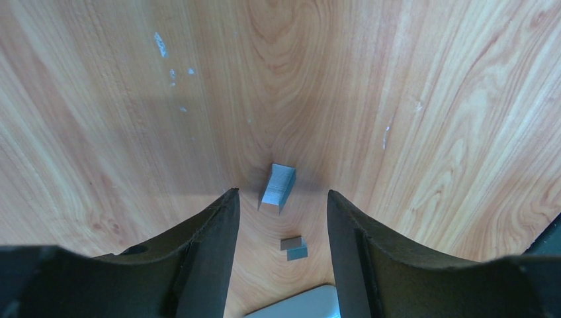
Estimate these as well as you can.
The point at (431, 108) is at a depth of 12.4 cm.
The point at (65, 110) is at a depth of 12.2 cm.
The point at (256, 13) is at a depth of 9.9 cm.
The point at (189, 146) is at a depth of 13.5 cm.
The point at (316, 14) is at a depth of 10.0 cm.
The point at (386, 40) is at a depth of 10.6 cm.
